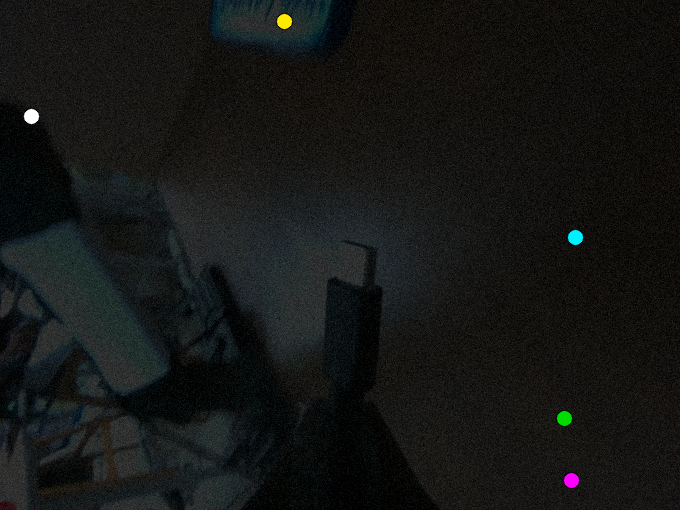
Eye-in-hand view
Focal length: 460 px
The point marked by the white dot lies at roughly 338 millimetres from the camera.
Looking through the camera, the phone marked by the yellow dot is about 141 millimetres away.
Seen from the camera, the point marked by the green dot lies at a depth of 309 millimetres.
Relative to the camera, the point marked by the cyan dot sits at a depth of 319 millimetres.
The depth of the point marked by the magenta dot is 301 millimetres.
